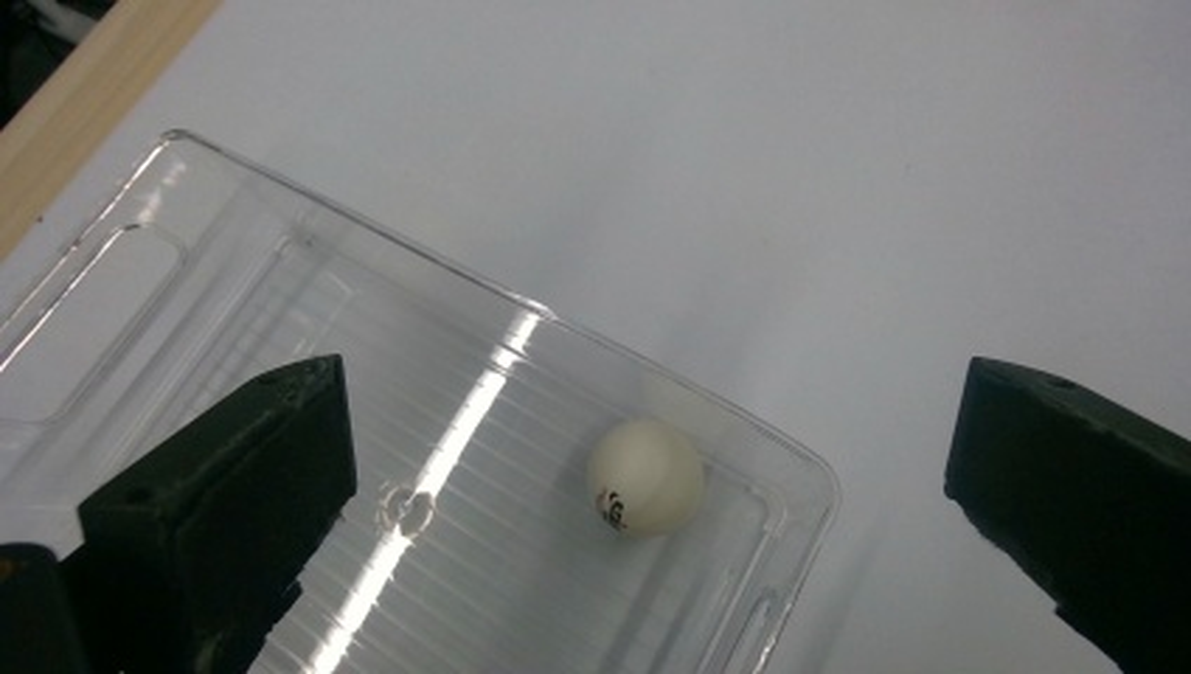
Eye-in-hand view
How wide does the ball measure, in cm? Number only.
4.0
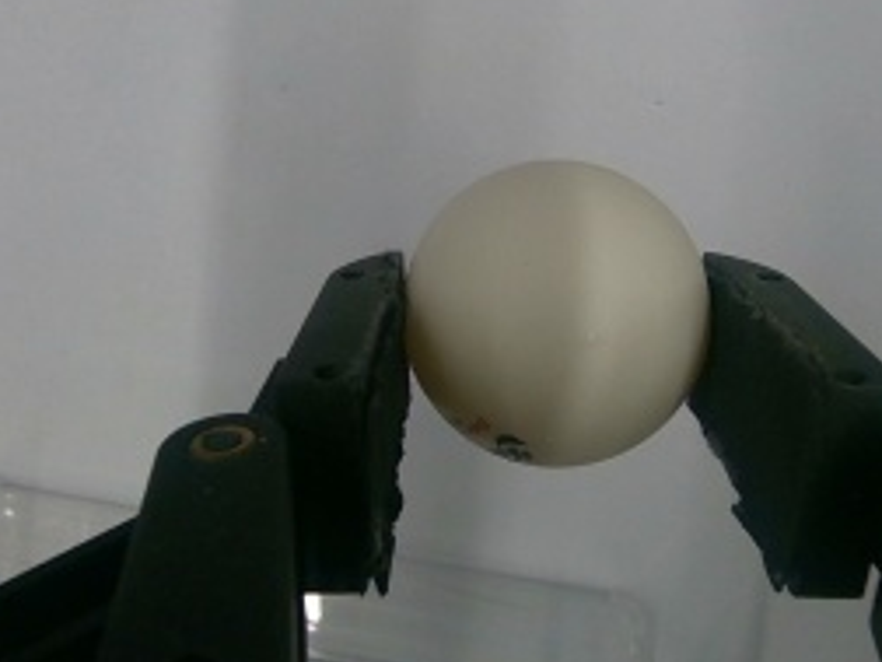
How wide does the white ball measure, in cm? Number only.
3.5
